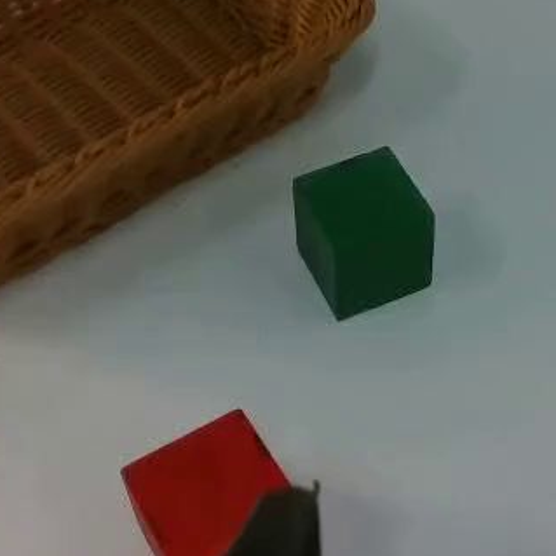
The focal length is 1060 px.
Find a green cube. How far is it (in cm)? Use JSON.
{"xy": [361, 215], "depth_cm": 45.5}
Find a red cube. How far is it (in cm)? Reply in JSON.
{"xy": [196, 490], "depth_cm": 37.6}
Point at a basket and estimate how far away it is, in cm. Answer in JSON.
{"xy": [44, 72], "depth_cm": 57.6}
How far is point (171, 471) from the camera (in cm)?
38.1
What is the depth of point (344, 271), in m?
0.454
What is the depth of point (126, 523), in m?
0.419
